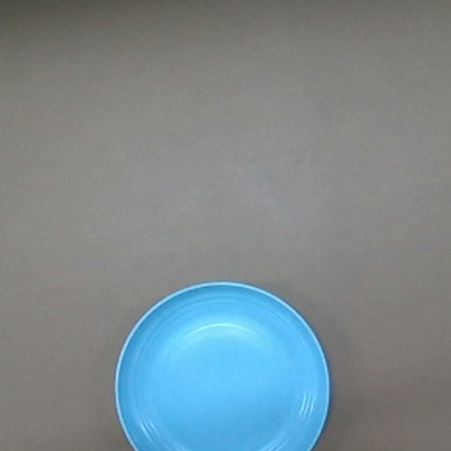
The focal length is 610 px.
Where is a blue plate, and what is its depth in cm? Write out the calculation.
Pixel: (223, 375)
Opposite edges: (116, 388), (328, 388)
Apparent span = 328 − 116 = 212 px
Real span ≈ 19.6 cm
Distance from the camera = focal length × real span ÷ apparent span = 610 × 19.6 ÷ 212 = 56.4 cm
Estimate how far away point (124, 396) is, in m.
0.566
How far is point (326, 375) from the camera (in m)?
0.556
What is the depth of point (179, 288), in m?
0.582
